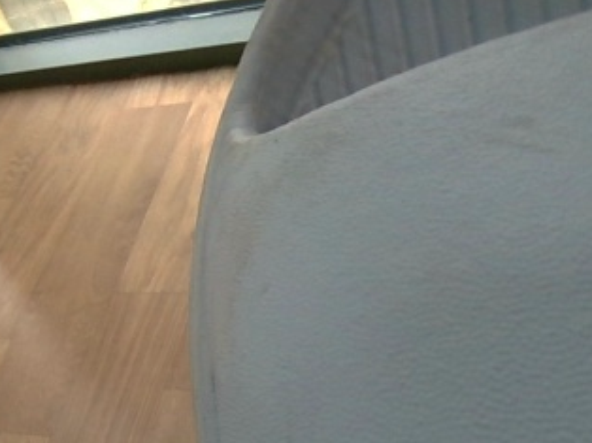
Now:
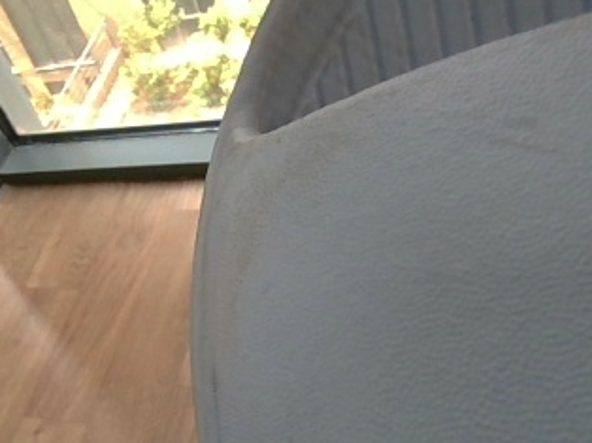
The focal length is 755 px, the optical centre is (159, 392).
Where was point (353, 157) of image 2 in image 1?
on the gripper
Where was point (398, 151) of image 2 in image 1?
on the gripper
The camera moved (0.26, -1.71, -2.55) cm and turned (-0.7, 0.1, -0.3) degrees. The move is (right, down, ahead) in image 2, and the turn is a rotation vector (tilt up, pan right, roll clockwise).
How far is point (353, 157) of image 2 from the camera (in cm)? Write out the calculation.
Same point in image 1: it moves with the camera, so can't triangulate
Depth ≈ 8.2 cm
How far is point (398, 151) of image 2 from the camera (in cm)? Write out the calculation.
Same point in image 1: it moves with the camera, so can't triangulate
Depth ≈ 7.8 cm
